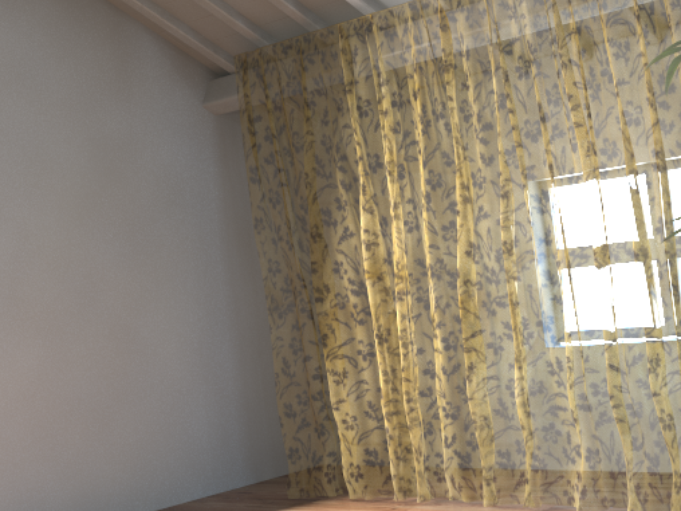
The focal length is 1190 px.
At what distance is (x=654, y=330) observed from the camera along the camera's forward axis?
1799 centimetres

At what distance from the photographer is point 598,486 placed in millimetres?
13344

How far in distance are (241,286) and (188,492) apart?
1.29 metres

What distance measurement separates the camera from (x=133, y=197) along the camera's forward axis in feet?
23.1

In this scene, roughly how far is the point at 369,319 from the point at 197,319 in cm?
926

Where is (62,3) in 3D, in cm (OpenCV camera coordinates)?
(-159, -144, 681)

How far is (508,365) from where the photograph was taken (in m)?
14.9

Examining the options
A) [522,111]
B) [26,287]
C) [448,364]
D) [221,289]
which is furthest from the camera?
[448,364]

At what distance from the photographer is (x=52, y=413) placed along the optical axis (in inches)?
258

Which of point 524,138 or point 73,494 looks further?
point 524,138

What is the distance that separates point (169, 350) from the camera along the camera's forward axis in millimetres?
7147

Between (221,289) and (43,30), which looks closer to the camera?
(43,30)

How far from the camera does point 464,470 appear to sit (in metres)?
15.3

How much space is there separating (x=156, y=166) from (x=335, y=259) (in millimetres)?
10007

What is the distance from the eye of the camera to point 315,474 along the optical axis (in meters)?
16.9

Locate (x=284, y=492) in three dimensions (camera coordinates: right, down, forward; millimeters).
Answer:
(-316, 1365, 7038)

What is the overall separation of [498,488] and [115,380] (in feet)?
28.4

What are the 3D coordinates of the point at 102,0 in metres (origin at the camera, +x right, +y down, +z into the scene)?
(-1.40, -1.50, 7.01)

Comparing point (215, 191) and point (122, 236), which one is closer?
point (122, 236)

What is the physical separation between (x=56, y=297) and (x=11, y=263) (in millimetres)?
327

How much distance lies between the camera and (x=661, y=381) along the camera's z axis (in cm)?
1737

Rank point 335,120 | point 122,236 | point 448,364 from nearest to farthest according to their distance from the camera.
1. point 122,236
2. point 448,364
3. point 335,120

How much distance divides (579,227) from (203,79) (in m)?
7.75
